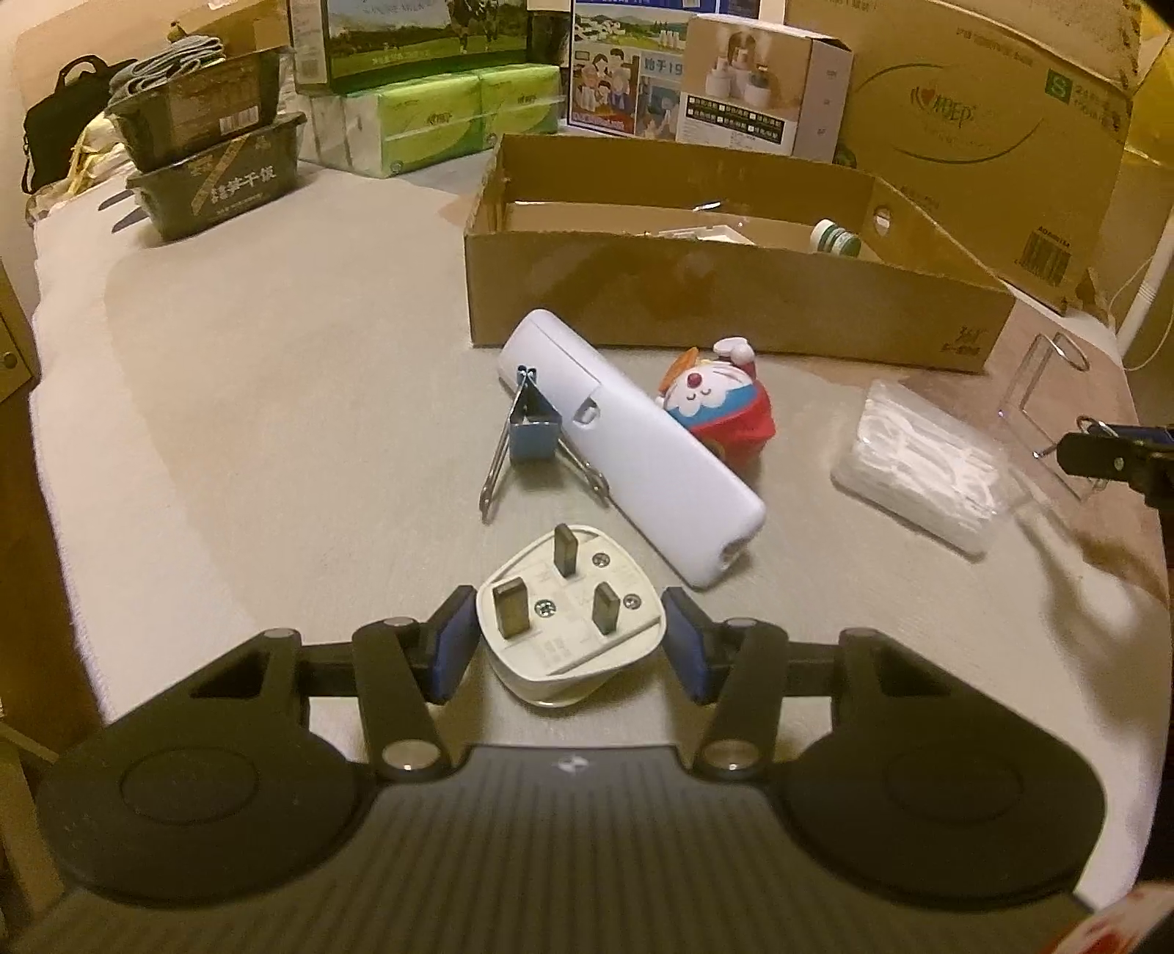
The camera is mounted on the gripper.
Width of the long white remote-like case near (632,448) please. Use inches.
I'd say 1.4 inches.
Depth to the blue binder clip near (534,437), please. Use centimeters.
Roughly 20.3 centimeters.
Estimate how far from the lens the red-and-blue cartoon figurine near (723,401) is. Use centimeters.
It's 19.8 centimeters away.
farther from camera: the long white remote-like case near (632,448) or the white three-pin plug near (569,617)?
The long white remote-like case is further.
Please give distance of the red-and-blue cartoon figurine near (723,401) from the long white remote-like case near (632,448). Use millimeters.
Roughly 39 millimeters.
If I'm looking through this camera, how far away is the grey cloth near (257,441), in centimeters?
Roughly 22.9 centimeters from the viewpoint.
